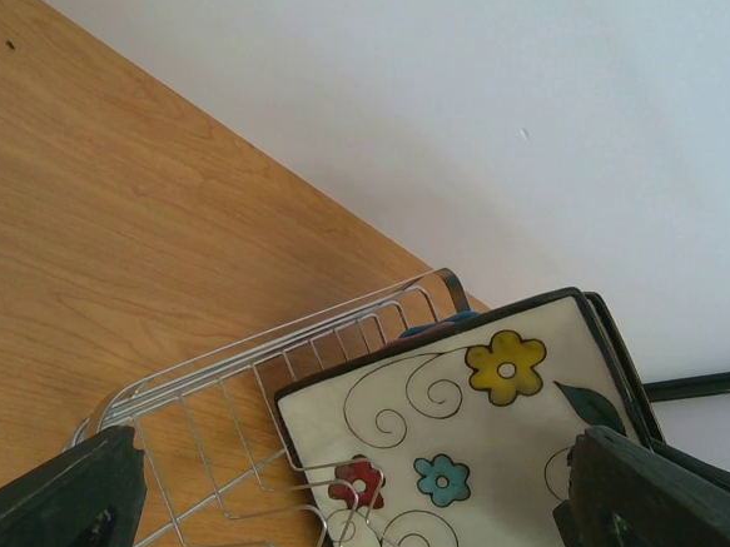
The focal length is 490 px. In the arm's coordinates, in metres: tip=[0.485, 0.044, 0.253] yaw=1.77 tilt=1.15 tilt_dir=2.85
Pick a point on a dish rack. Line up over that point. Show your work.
Dish rack: pixel (227, 512)
Where the gripper would land: (9, 508)
Gap right in the image ~ 0.125 m
Gap up in the image ~ 0.004 m
Image right, in the arm's axes = (cos(yaw), sin(yaw)) = (cos(1.77), sin(1.77)) = (-0.198, 0.980)
Image up, in the arm's axes = (-sin(yaw), cos(yaw)) = (-0.980, -0.198)
Move = gap right * image right + gap up * image up = 0.125 * (-0.198, 0.980) + 0.004 * (-0.980, -0.198) = (-0.029, 0.122) m
Goal = tip + move = (0.485, 0.044) + (-0.029, 0.122) = (0.456, 0.166) m
Distance to move = sqrt((-0.029)**2 + 0.122**2) = 0.125 m
Lined up before moving (within 0.02 m)? 0.125 >= 0.02, so no
